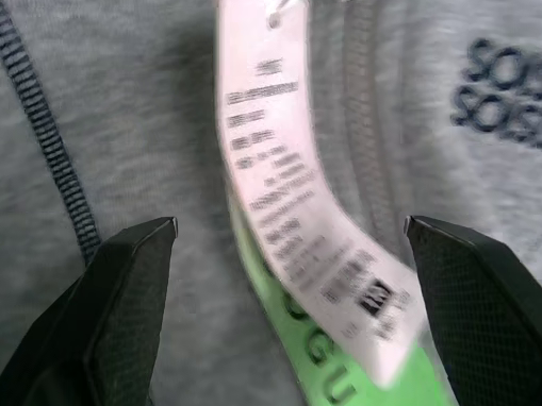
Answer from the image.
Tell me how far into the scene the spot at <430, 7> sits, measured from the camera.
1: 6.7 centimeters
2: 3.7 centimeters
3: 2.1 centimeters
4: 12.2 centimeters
4
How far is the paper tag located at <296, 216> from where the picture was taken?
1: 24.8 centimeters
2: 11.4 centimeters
2
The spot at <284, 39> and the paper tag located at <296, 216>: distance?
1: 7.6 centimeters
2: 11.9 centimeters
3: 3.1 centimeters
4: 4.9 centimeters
4
